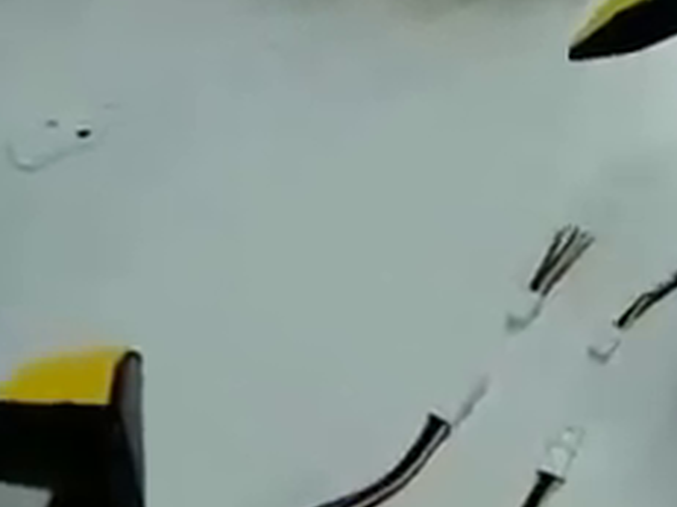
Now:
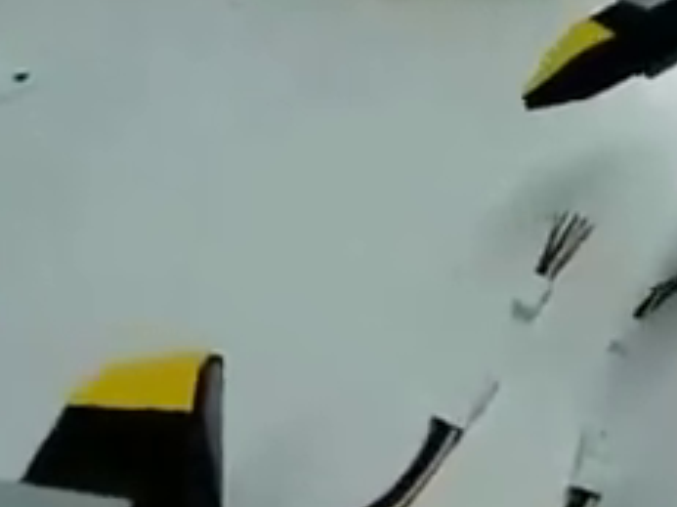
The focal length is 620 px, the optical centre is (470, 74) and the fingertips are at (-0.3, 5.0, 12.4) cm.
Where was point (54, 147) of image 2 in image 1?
[117, 194]
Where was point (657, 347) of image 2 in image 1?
[636, 352]
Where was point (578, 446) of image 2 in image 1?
[550, 438]
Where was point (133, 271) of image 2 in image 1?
[191, 301]
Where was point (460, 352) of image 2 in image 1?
[459, 355]
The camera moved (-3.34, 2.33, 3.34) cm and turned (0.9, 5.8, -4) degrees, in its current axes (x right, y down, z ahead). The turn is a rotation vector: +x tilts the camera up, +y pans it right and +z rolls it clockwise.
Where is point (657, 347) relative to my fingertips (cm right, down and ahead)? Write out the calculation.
Same point in image 1: (636, 352)
Lens distortion: significant, but it mostly cancels in the depth
Corrected for the turn = (636, 352) rotated by (-0.9, -5.8, 4) degrees = (552, 367)
Shift in x = 552 - 657 = -105 px
Pixels from centre = 552 - 470 = 82 px
Depth = (focal length * move right - pixels from centre * move ahead) / shift = (620 * (-3.34) - 82 * 3.34) / (-105) = (-2070.8 - 273.88) / (-105) = -2344.68 / (-105) = 22.3 cm
Right of the camera ~ 7.5 cm
Down from the camera ~ 10.9 cm
From the fingertips = (right, down, depth) - fingertips = (7.5, 10.9, 22.3) - (-0.3, 5.0, 12.4) = (7.8, 5.9, 9.9) cm
Between the fingers? no
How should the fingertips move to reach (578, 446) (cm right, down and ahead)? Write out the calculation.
Same point in image 1: (550, 438)
Lens distortion: significant, but it mostly cancels in the depth
Corrected for the turn = (550, 438) rotated by (-0.9, -5.8, 4) degrees = (461, 452)
Shift in x = 461 - 578 = -117 px
Pixels from centre = 461 - 470 = -9 px
Depth = (focal length * move right - pixels from centre * move ahead) / shift = (620 * (-3.34) - (-9) * 3.34) / (-117) = (-2070.8 - (-30.06)) / (-117) = -2040.74 / (-117) = 17.4 cm
Right of the camera ~ 3.6 cm
Down from the camera ~ 12.2 cm
From the fingertips = (right, down, depth) - fingertips = (3.6, 12.2, 17.4) - (-0.3, 5.0, 12.4) = (3.9, 7.2, 5.0) cm
Between the fingers? no
